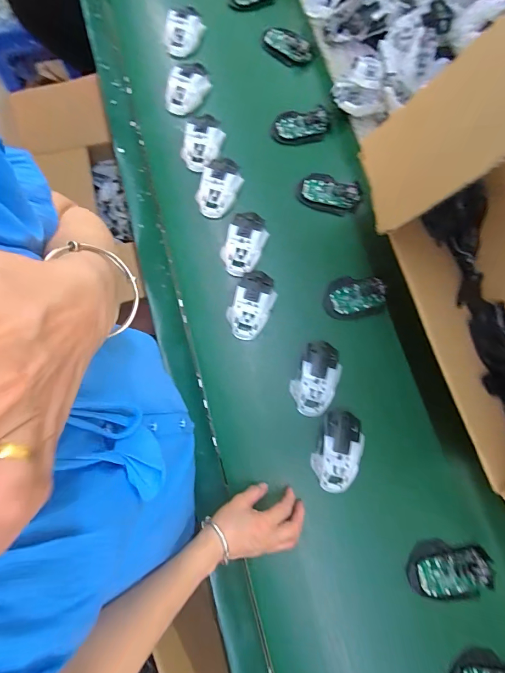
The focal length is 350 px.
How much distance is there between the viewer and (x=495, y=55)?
0.365 metres

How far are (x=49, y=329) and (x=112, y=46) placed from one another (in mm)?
858

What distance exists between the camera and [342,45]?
0.713 meters

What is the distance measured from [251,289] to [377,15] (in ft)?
1.942

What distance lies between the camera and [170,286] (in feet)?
1.972

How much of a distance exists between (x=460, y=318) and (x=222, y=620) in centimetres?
55.0

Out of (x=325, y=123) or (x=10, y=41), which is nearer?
(x=325, y=123)

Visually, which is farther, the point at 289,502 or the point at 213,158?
the point at 213,158

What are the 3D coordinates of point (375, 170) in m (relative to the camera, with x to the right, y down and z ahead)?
(0.166, -0.224, 0.474)

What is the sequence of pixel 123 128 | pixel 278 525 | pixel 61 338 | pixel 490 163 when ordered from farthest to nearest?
pixel 123 128
pixel 278 525
pixel 490 163
pixel 61 338

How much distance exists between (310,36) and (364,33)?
11.0 cm

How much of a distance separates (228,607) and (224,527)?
131mm

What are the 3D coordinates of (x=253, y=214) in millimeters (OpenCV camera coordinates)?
(1, -216, 621)

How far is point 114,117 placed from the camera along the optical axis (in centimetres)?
67.6

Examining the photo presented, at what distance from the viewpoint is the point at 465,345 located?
0.509 meters

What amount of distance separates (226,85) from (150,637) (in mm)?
851

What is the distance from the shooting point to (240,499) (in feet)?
1.542

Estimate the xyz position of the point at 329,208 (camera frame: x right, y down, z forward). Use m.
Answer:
(0.139, -0.231, 0.632)

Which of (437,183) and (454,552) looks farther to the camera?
(454,552)

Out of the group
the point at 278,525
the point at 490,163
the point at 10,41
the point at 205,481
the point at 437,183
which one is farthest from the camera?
the point at 10,41

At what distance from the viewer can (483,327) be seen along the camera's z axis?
541mm

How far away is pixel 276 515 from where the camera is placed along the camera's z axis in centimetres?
46.6

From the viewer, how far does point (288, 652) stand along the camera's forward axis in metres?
0.549
